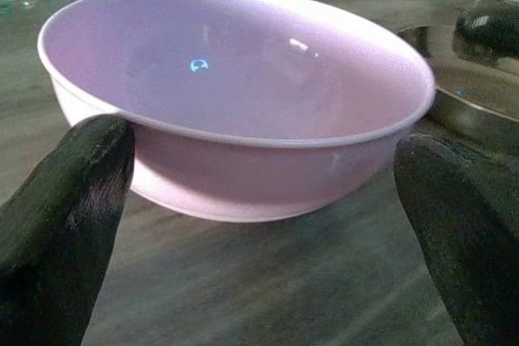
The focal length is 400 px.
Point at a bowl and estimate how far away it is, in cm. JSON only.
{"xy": [265, 100], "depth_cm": 19.8}
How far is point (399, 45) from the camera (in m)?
0.17
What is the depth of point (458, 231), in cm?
7.4
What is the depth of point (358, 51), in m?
0.19
